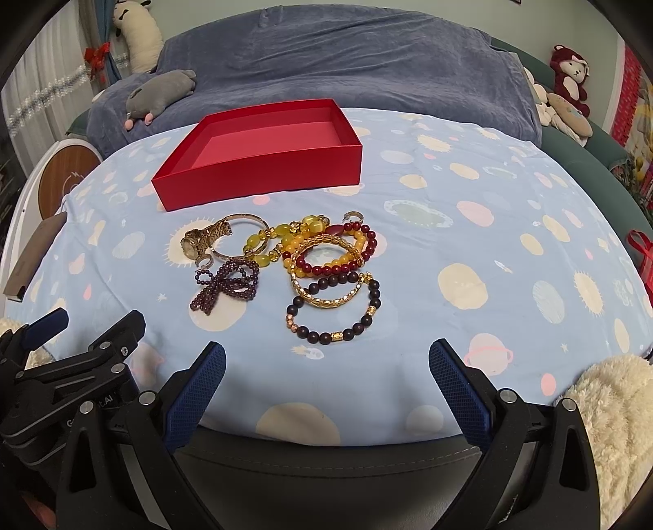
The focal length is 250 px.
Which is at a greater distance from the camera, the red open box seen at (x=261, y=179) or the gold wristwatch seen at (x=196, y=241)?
Between the red open box seen at (x=261, y=179) and the gold wristwatch seen at (x=196, y=241), the one lying at greater depth is the red open box.
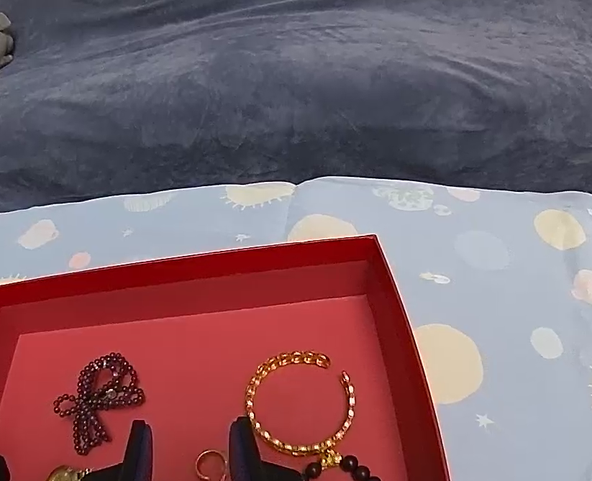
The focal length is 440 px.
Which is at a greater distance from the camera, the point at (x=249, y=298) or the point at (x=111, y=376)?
Between the point at (x=249, y=298) and the point at (x=111, y=376), the one lying at greater depth is the point at (x=249, y=298).
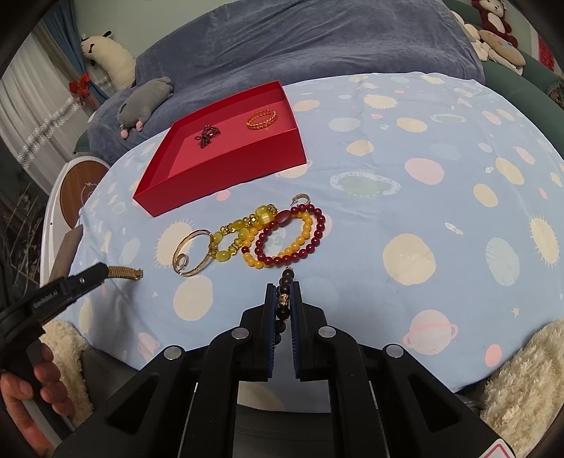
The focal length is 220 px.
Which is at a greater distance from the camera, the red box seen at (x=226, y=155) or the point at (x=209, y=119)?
Between the red box seen at (x=226, y=155) and the point at (x=209, y=119), the one lying at greater depth is the point at (x=209, y=119).
